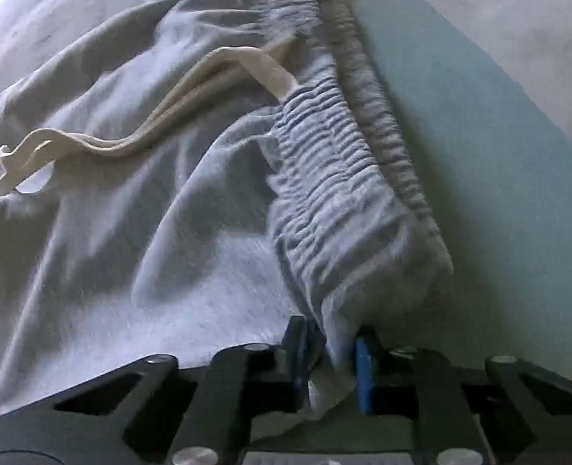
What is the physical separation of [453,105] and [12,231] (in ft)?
0.947

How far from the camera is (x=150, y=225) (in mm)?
240

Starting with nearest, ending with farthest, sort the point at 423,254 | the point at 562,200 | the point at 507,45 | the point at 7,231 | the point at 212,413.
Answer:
the point at 212,413 < the point at 423,254 < the point at 562,200 < the point at 507,45 < the point at 7,231

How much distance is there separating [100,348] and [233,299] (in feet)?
0.316

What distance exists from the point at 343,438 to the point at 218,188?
4.45 inches

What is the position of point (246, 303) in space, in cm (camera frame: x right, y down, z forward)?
(-1.6, 2.8, 17.4)

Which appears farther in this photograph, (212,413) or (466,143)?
(466,143)

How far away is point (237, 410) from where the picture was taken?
2.87 inches

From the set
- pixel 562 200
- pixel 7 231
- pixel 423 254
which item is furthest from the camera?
pixel 7 231

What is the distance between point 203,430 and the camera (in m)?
0.067

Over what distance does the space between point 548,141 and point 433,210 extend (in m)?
0.069

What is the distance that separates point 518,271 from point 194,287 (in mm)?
142

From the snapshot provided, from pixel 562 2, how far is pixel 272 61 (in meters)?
0.187

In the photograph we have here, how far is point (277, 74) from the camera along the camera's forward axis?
0.226 metres

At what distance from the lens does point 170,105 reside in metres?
0.255

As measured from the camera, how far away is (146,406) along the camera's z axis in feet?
0.237

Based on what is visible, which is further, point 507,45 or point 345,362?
point 507,45

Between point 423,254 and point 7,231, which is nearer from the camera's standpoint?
point 423,254

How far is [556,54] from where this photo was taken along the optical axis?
0.662ft

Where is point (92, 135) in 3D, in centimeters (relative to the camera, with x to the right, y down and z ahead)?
(-13.4, -6.5, 28.1)

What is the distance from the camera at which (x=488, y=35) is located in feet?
0.726

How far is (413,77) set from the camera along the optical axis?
0.225m

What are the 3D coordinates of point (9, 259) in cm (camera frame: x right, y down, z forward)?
(-19.3, 1.9, 26.7)
